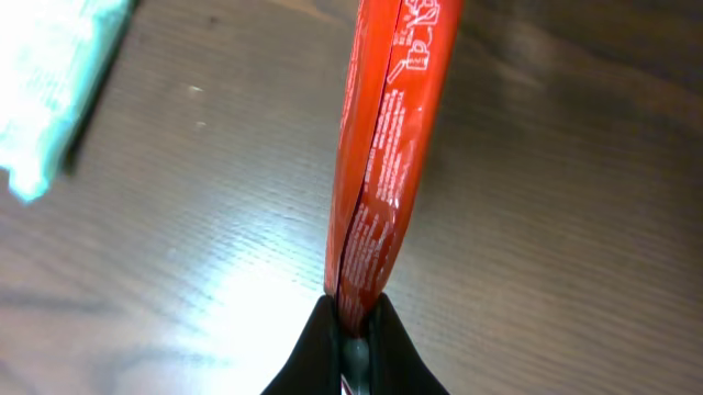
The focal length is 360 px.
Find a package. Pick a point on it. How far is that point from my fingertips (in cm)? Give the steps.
Where the fingertips would meet: pixel (347, 326), depth ≈ 9.5 cm
Package: pixel (406, 27), depth ≈ 7.0 cm
Ahead = object depth − fingertip depth = 7.0 − 9.5 = -2.5 cm
Right of the fingertips ≈ 1.2 cm
Down from the fingertips ≈ -6.8 cm
Distance = √(ahead² + right² + down²) = √((-2.5)² + 1.2² + (-6.8)²) = 7.3 cm
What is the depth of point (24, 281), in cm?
19.9
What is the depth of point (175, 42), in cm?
17.9
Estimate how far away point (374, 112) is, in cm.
7.3
